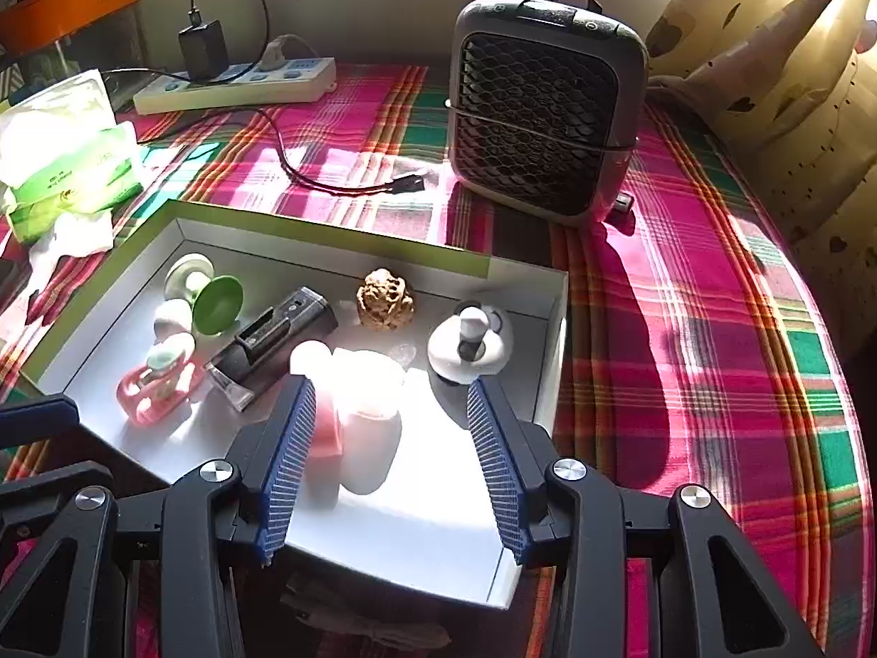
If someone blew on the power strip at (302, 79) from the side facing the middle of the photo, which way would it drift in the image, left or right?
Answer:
left
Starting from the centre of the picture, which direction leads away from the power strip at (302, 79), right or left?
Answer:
right
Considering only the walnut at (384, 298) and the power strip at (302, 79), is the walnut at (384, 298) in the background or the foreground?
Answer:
the foreground
